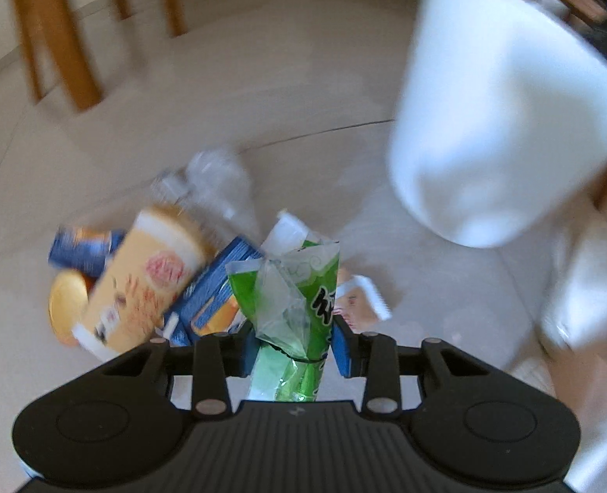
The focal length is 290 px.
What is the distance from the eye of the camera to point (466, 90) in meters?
0.166

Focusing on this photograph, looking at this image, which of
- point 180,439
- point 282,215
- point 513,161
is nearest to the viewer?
point 180,439

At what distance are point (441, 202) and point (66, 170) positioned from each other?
20.52 inches

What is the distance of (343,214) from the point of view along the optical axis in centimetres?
31.4

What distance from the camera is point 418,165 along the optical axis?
275mm

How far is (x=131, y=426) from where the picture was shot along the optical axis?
0.146 feet

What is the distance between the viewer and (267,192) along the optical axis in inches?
12.62

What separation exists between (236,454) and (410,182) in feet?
1.015

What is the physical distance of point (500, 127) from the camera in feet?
0.523

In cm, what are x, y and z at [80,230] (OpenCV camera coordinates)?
(-24.4, -1.8, 24.6)

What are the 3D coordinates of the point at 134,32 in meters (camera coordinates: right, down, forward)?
(-0.504, -0.646, 0.572)

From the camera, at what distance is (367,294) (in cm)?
26.4

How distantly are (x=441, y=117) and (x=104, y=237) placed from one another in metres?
0.340

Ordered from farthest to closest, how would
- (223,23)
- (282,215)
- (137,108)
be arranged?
(223,23)
(137,108)
(282,215)

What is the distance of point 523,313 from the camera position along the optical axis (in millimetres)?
274

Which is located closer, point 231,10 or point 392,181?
point 392,181

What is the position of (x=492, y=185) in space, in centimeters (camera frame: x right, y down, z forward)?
(16.3, -5.3, 20.6)

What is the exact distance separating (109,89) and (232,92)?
0.289m

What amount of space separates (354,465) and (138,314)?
0.201 m

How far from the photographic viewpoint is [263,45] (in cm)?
49.8

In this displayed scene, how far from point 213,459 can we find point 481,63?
237 millimetres

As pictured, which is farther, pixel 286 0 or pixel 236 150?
pixel 286 0

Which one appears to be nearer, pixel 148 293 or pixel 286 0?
pixel 148 293
